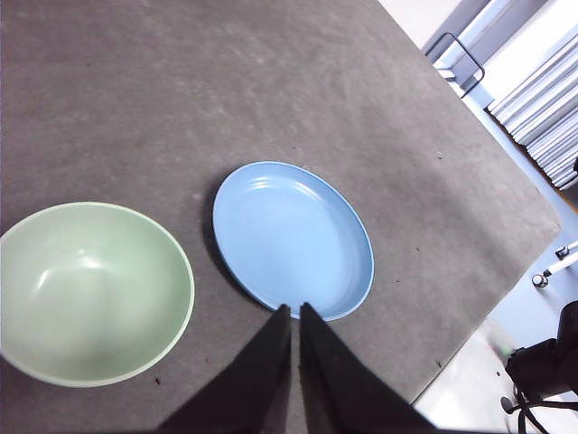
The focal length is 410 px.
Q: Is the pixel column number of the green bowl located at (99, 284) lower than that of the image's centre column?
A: yes
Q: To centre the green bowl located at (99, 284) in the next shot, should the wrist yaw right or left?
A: left
